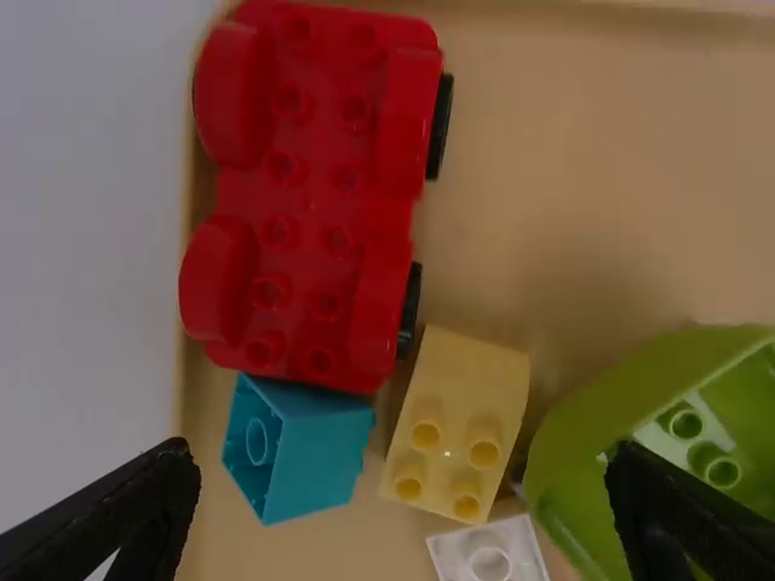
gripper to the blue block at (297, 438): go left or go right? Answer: left
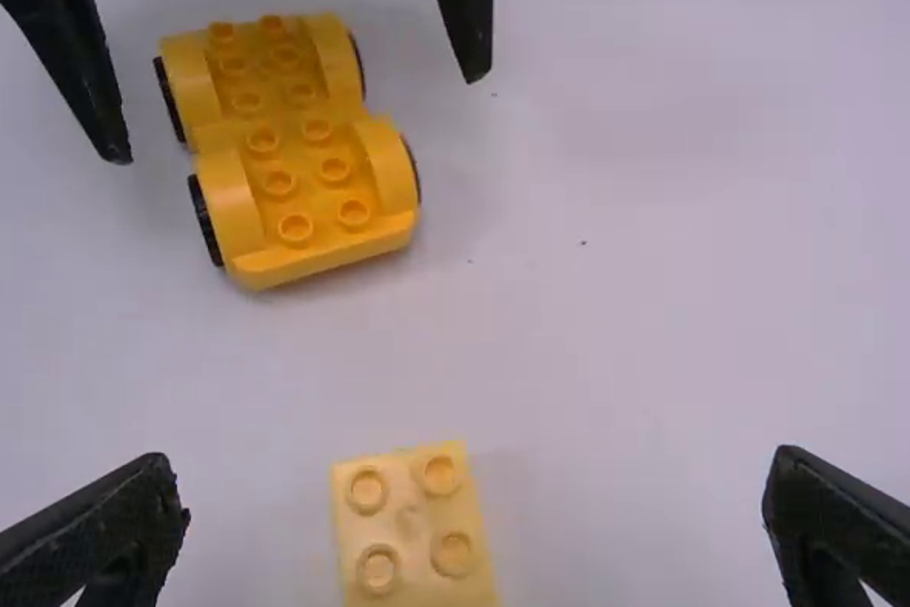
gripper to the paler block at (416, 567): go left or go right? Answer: left
